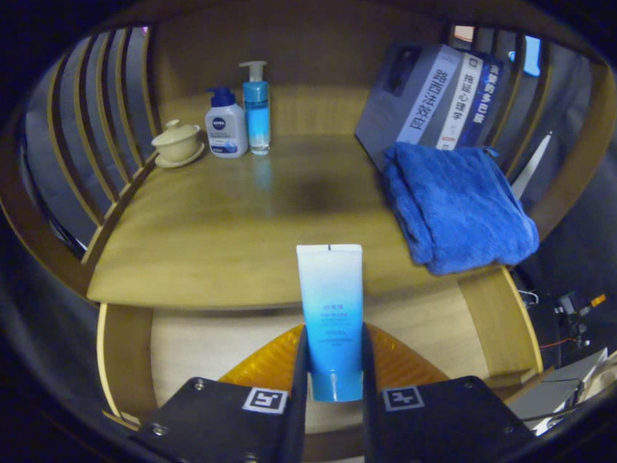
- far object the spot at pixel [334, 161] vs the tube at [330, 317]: The spot at pixel [334, 161]
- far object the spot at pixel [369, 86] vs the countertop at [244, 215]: The spot at pixel [369, 86]
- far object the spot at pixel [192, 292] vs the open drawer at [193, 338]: The open drawer at [193, 338]
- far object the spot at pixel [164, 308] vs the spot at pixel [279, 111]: The spot at pixel [279, 111]
